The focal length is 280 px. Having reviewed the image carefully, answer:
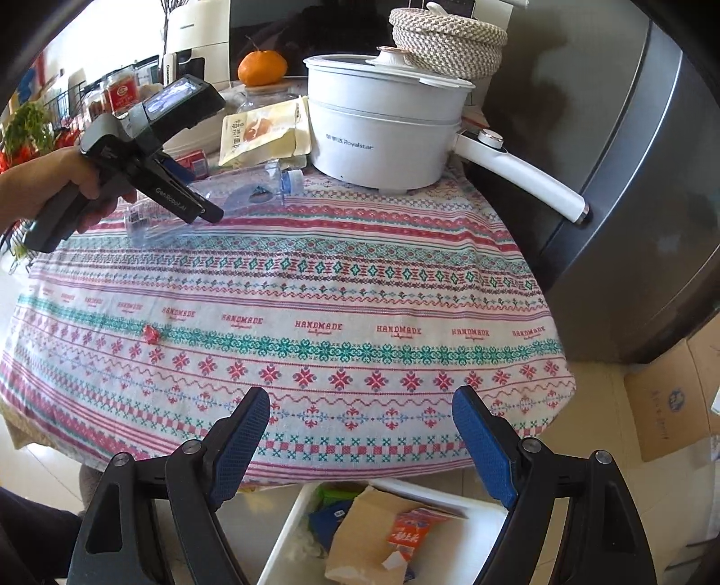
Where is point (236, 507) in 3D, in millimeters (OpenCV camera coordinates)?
(-223, 338, 368)

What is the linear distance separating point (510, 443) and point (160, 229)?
396 mm

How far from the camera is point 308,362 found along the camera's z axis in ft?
0.715

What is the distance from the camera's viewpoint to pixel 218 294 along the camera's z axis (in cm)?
24.3

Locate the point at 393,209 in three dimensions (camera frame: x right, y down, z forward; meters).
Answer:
(0.040, -0.138, 0.338)

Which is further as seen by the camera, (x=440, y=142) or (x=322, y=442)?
(x=440, y=142)

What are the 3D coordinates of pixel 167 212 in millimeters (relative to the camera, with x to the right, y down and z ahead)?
(-230, -123, 251)

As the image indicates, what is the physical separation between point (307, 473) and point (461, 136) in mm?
401

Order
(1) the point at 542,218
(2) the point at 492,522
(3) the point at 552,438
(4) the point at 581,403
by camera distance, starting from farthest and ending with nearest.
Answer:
(4) the point at 581,403 → (3) the point at 552,438 → (1) the point at 542,218 → (2) the point at 492,522

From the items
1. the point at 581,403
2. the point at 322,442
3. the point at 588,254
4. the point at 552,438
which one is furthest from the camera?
the point at 581,403

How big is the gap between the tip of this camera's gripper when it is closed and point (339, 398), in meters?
0.082

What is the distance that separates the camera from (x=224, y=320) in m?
0.229

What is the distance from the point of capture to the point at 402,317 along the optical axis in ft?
0.821

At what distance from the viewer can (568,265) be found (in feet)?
1.052

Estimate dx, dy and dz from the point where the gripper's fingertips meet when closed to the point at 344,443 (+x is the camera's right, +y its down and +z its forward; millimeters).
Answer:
(-13, 54, 55)

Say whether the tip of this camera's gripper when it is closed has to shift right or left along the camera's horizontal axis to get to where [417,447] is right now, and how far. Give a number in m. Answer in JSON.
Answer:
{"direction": "right", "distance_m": 0.039}

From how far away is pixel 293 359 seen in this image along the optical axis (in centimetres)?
21.8

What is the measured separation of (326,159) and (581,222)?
0.369 m

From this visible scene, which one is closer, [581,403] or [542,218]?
[542,218]

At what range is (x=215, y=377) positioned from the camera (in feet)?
0.656

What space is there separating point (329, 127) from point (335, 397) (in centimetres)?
30.6

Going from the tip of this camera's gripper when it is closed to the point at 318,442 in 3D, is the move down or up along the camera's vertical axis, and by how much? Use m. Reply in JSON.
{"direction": "down", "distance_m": 0.054}

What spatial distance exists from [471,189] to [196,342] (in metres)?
0.447

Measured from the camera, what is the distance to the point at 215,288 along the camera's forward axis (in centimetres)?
24.6

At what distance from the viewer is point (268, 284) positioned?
0.254 metres

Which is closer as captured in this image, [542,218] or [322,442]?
[322,442]

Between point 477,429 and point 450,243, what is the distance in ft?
0.890
